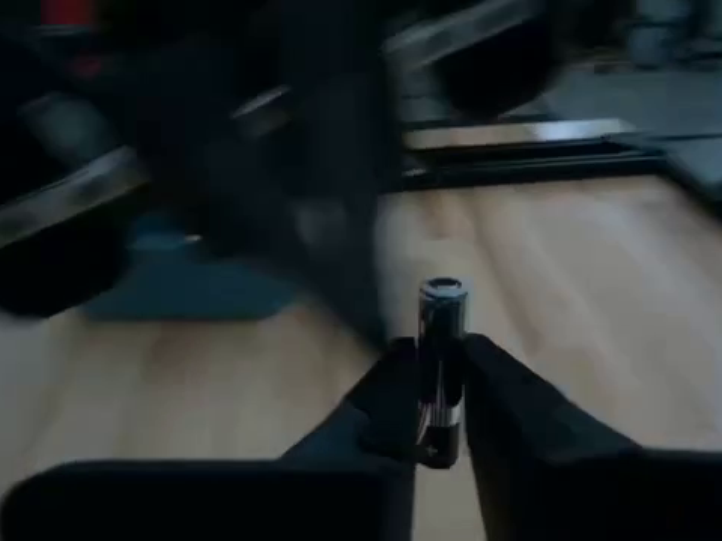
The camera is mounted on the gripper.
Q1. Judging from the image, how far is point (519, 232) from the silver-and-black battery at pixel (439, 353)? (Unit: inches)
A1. I get 15.8 in.

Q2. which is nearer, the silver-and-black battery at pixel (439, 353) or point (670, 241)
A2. The silver-and-black battery at pixel (439, 353) is nearer.

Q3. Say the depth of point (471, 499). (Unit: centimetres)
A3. 26.1 cm from the camera.

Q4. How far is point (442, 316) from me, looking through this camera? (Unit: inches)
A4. Roughly 3.9 in from the viewpoint.

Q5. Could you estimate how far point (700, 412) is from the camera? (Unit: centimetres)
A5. I'd estimate 29.6 cm.

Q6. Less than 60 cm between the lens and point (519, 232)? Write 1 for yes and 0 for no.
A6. 1

